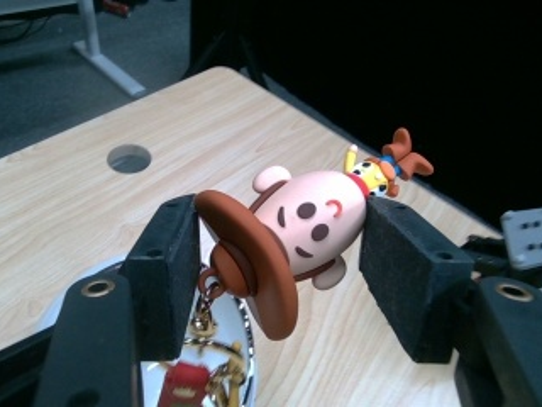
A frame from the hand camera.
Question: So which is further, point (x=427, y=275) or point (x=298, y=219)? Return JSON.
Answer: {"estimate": "point (x=298, y=219)"}

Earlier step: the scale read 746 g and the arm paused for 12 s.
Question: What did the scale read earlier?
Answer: The scale read 746 g.

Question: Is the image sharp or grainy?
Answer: It's a little soft and grainy, but the main objects are still clear.

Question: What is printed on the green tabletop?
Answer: The tabletop isn't green; it's a light wood color, with no print visible on it.

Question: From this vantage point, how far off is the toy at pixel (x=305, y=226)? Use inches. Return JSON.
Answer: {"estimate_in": 3.9}

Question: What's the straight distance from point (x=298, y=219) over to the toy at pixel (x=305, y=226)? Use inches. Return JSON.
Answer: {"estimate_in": 0.1}

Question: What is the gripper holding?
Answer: It's holding a cartoon-style toy charm with a pink face and a brown hat.

